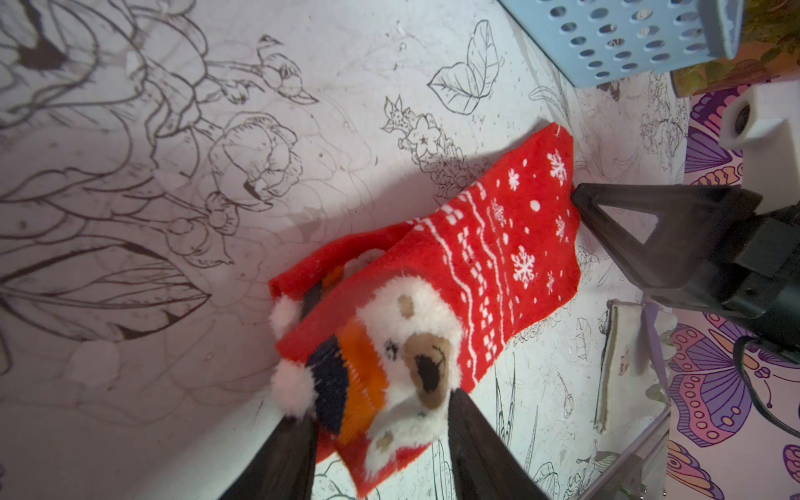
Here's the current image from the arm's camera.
| distance, fingertips to the snowflake sock located at <393, 330> | 1 inch. |
